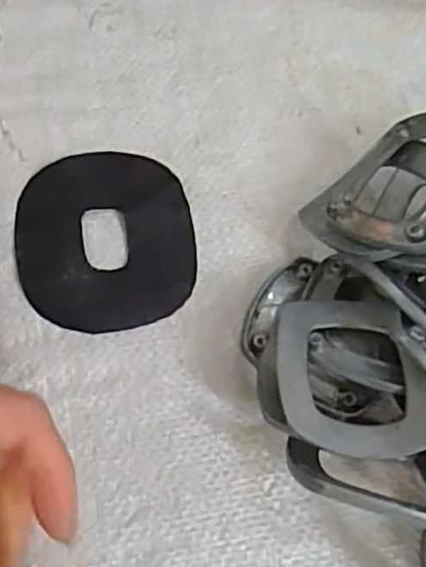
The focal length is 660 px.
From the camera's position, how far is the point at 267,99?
32.5 centimetres

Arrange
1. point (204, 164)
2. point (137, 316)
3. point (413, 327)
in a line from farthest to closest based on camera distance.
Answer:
point (204, 164) > point (137, 316) > point (413, 327)

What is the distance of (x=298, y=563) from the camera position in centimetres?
26.5

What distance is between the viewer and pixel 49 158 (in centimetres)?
29.3

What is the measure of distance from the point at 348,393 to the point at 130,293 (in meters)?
0.10

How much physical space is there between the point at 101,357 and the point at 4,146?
0.356 feet

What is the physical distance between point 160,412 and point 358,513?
0.08 metres

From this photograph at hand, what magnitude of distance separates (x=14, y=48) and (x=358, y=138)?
172 mm

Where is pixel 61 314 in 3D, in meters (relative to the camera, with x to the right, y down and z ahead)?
(-0.064, 0.013, 0.273)

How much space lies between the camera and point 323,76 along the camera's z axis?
335mm

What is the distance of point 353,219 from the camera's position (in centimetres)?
27.7

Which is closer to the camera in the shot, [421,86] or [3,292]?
[3,292]

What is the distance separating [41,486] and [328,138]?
211 mm

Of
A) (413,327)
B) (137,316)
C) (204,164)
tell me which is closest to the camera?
(413,327)

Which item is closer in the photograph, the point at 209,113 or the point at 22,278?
the point at 22,278

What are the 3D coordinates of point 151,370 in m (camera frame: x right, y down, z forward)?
(-0.026, 0.035, 0.275)

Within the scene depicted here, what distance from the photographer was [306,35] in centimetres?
33.9

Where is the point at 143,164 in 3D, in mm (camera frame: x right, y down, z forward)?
(-33, -54, 300)

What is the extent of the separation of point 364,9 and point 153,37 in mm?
108

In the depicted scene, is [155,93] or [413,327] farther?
[155,93]

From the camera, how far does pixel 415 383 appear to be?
0.25 m

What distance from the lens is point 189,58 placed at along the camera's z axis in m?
0.33

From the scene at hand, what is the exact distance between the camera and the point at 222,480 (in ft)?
0.88
